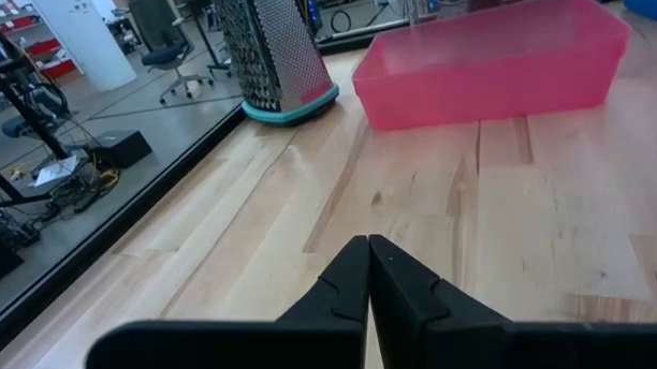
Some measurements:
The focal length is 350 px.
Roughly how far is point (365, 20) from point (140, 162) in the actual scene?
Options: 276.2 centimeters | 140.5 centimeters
276.2 centimeters

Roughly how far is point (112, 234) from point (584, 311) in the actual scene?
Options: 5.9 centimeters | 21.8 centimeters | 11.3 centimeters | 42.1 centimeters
42.1 centimeters

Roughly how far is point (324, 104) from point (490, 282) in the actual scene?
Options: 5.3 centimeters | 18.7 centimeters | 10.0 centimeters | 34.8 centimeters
34.8 centimeters

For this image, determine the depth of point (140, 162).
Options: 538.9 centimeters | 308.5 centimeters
308.5 centimeters

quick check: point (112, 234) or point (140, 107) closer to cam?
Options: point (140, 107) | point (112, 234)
point (112, 234)

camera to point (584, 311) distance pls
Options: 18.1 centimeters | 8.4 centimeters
18.1 centimeters

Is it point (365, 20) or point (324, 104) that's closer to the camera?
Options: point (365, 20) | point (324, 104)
point (324, 104)

